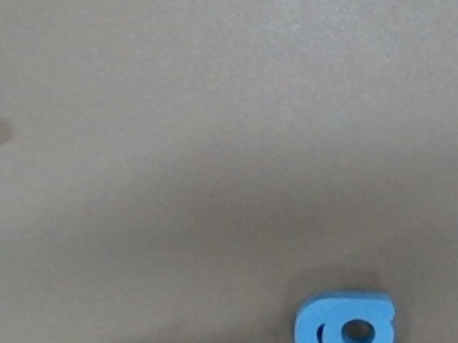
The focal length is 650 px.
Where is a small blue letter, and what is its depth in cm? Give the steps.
Location: (320, 323)
Endpoints: (295, 329), (392, 329)
Size in the image = 392 - 295 = 97 px
Real size ≈ 3.4 cm
Depth = focal length * real size / size in the image = 650 * 3.4 / 97 = 22.8 cm
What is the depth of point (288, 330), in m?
0.23
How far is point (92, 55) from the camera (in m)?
0.22
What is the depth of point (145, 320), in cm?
22.8
